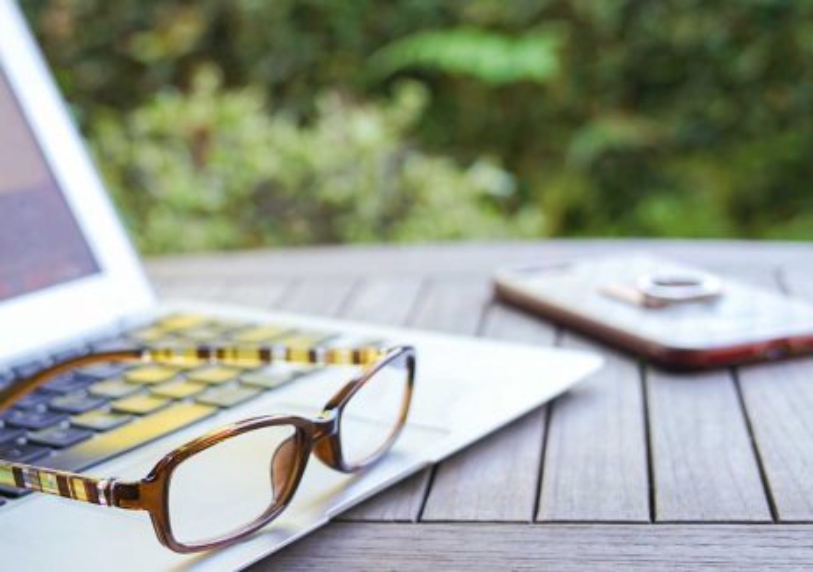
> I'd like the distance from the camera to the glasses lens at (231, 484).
Approximately 19.9 inches.
